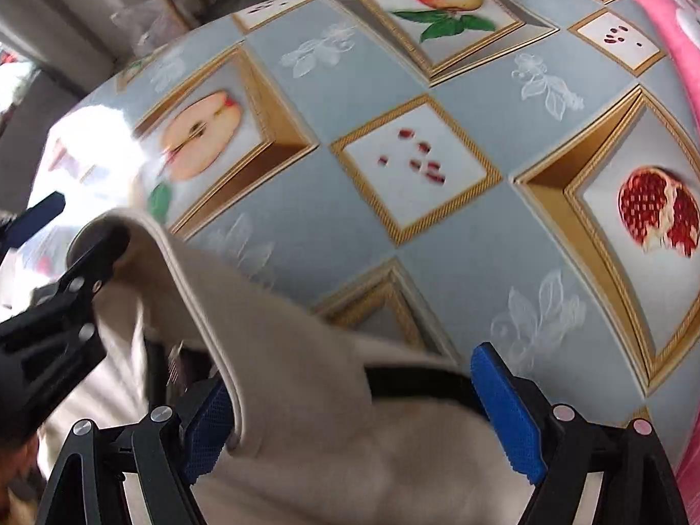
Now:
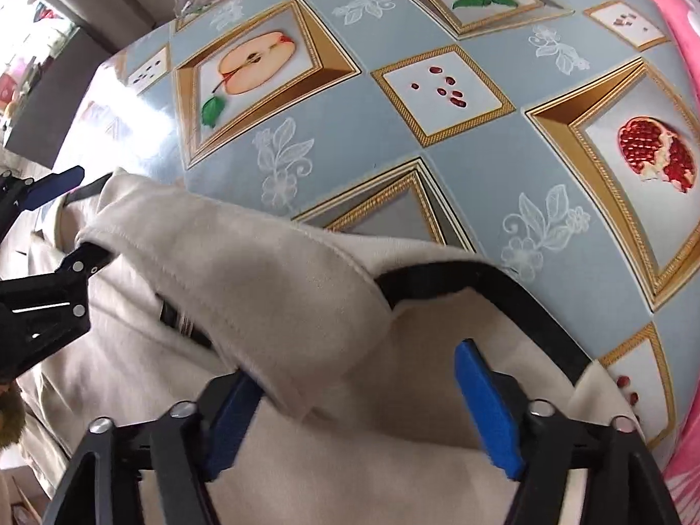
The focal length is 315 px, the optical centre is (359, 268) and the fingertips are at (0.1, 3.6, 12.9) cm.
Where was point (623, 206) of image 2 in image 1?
[622, 287]
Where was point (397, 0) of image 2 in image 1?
[355, 37]
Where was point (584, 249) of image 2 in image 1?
[578, 344]
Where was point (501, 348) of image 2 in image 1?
[482, 464]
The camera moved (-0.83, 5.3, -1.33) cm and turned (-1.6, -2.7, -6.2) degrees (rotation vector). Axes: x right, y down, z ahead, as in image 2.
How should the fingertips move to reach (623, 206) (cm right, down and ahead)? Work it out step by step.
Match in image 1: (622, 287)
Lens distortion: too large to triangulate
Depth ≈ 12.0 cm
Right of the camera ≈ 13.9 cm
Down from the camera ≈ -3.3 cm
From the fingertips = (right, down, depth) − fingertips = (13.9, -3.3, 12.0) − (0.1, 3.6, 12.9) = (13.8, -6.9, -0.9) cm
Is that point where the fingertips would close? no
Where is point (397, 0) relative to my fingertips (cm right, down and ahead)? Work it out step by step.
Match in image 1: (355, 37)
Lens distortion: too large to triangulate
Depth ≈ 18.4 cm
Right of the camera ≈ 3.1 cm
Down from the camera ≈ -21.7 cm
From the fingertips = (right, down, depth) − fingertips = (3.1, -21.7, 18.4) − (0.1, 3.6, 12.9) = (3.0, -25.3, 5.5) cm
Is that point where the fingertips would close? no
